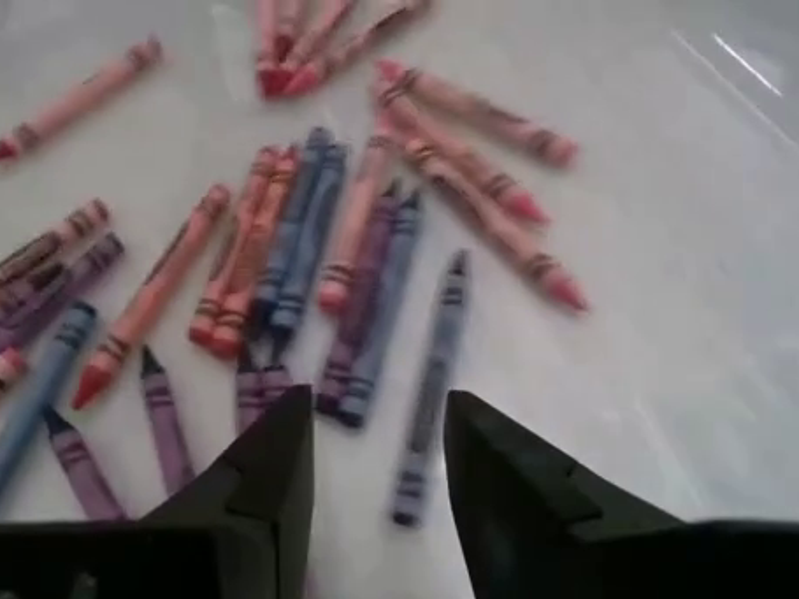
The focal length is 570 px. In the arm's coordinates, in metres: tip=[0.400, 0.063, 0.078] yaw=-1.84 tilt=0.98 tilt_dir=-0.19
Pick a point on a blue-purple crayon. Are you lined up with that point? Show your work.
Blue-purple crayon: pixel (410, 501)
Going straight down, the gripper lands at: (390, 512)
Error right in the image: about 0.006 m
Error up in the image: about 0.003 m
Image right, in the arm's axes = (cos(yaw), sin(yaw)) = (cos(-1.84), sin(-1.84)) = (-0.266, -0.964)
Image up, in the arm's axes = (-sin(yaw), cos(yaw)) = (0.964, -0.266)
Move = error right * image right + error up * image up = 0.006 * (-0.266, -0.964) + 0.003 * (0.964, -0.266) = (0.001, -0.007) m
Goal = tip + move = (0.400, 0.063) + (0.001, -0.007) = (0.401, 0.056) m
Distance to move = sqrt(0.001^2 + (-0.007)^2) = 0.007 m
Lined up (within 0.02 m)? 0.007 < 0.02, so yes
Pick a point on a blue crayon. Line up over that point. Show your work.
Blue crayon: pixel (410, 218)
Going straight down, the gripper lands at: (390, 512)
Error right in the image: about 0.014 m
Error up in the image: about 0.094 m
Image right, in the arm's axes = (cos(yaw), sin(yaw)) = (cos(-1.84), sin(-1.84)) = (-0.266, -0.964)
Image up, in the arm's axes = (-sin(yaw), cos(yaw)) = (0.964, -0.266)
Move = error right * image right + error up * image up = 0.014 * (-0.266, -0.964) + 0.094 * (0.964, -0.266) = (0.087, -0.038) m
Goal = tip + move = (0.400, 0.063) + (0.087, -0.038) = (0.487, 0.025) m
Distance to move = sqrt(0.087^2 + (-0.038)^2) = 0.095 m
Lined up to begin with (within 0.02 m)? 0.095 >= 0.02, so no
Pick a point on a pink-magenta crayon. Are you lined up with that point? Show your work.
Pink-magenta crayon: pixel (113, 78)
Going straight down, the gripper lands at: (390, 512)
Error right in the image: about -0.112 m
Error up in the image: about 0.190 m
Image right, in the arm's axes = (cos(yaw), sin(yaw)) = (cos(-1.84), sin(-1.84)) = (-0.266, -0.964)
Image up, in the arm's axes = (-sin(yaw), cos(yaw)) = (0.964, -0.266)
Move = error right * image right + error up * image up = -0.112 * (-0.266, -0.964) + 0.190 * (0.964, -0.266) = (0.213, 0.057) m
Goal = tip + move = (0.400, 0.063) + (0.213, 0.057) = (0.613, 0.120) m
Distance to move = sqrt(0.213^2 + 0.057^2) = 0.220 m
Lined up (within 0.02 m)? 0.220 >= 0.02, so no
